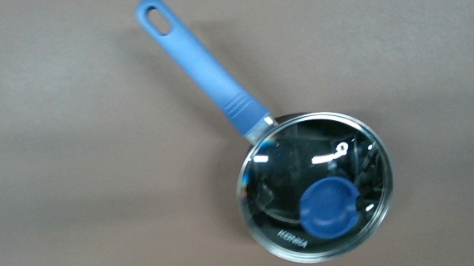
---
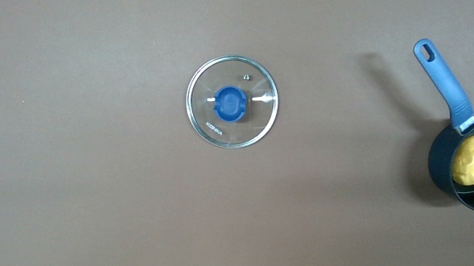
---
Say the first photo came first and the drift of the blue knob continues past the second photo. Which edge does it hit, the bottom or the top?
the top

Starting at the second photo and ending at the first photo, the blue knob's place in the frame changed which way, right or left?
right

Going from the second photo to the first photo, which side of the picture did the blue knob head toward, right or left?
right

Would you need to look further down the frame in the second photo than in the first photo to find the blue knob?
no

